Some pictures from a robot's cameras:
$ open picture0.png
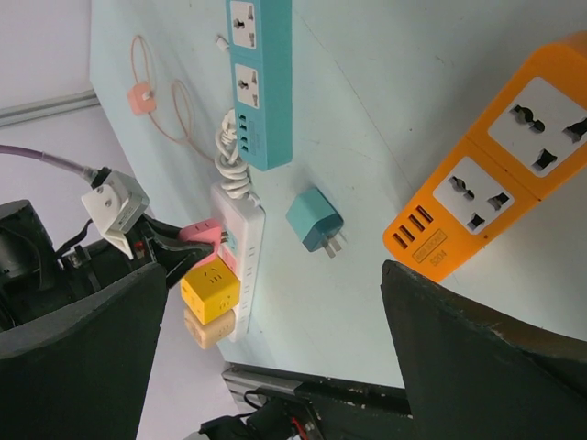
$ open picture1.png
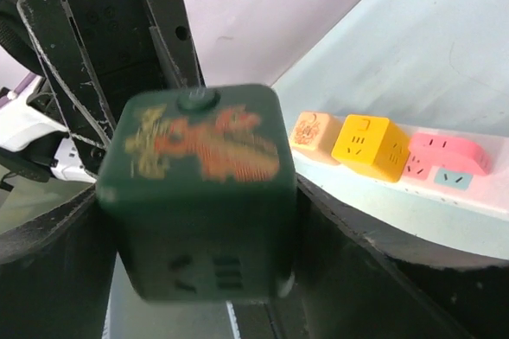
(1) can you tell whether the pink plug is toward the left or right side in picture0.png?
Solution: left
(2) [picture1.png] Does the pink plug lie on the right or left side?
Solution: right
